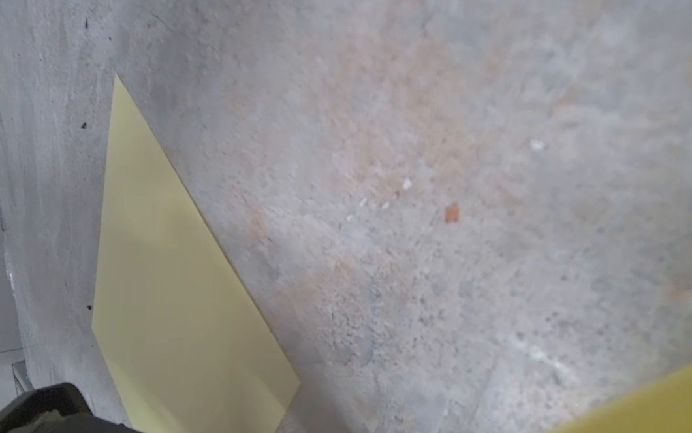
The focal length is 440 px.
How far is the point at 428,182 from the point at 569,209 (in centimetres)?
2.9

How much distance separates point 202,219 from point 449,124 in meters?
0.10

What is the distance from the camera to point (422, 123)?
8.7 centimetres

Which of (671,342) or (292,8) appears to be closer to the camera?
(671,342)

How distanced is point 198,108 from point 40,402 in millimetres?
102

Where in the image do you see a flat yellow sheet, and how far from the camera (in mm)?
(172, 304), 187 mm

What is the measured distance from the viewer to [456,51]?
81 mm

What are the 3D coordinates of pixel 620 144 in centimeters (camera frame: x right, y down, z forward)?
(3.9, -1.0, 5.9)

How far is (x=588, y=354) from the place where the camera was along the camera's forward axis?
62mm

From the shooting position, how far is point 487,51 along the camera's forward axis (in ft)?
0.25

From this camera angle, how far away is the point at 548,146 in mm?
68

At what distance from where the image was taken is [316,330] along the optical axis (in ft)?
0.38

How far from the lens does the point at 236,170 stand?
141mm

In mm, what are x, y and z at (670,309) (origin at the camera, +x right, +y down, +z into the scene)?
(45, 12, 53)

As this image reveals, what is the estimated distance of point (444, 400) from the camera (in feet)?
0.28

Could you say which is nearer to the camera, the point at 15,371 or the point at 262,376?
the point at 262,376

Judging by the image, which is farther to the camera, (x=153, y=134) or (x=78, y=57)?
(x=78, y=57)

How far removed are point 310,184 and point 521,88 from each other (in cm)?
5.8
